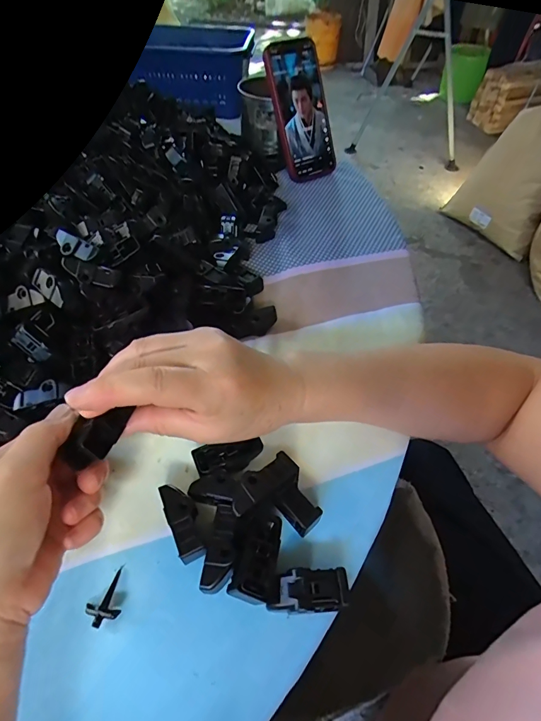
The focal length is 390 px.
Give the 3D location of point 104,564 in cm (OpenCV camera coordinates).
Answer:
(-10.5, 13.0, 25.0)

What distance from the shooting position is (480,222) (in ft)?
5.913

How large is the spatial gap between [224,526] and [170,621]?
0.060 meters

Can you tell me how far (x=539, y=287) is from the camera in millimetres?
1610

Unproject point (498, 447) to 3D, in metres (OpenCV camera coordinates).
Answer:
(0.177, 0.067, 0.306)

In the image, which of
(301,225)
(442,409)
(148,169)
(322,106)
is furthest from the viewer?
(322,106)

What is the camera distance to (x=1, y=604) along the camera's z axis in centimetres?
16.6

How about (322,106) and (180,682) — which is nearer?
(180,682)

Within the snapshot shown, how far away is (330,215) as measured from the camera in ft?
1.683

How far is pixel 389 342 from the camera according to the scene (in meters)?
0.377

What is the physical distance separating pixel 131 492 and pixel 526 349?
160.5 centimetres

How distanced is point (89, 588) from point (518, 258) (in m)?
2.116

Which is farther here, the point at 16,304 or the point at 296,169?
the point at 296,169

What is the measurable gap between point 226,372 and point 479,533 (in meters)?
0.478

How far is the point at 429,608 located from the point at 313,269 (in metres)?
0.392

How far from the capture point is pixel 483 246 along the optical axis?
5.957ft

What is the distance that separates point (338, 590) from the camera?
0.232 m

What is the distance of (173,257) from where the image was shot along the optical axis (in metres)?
0.353

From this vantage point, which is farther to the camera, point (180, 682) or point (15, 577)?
point (180, 682)

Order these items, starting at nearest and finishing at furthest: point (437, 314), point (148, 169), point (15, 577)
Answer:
1. point (15, 577)
2. point (148, 169)
3. point (437, 314)

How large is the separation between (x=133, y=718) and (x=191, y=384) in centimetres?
17.8

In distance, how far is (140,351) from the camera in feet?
0.712

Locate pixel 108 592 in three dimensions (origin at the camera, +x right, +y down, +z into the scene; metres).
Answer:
(-0.098, 0.140, 0.238)
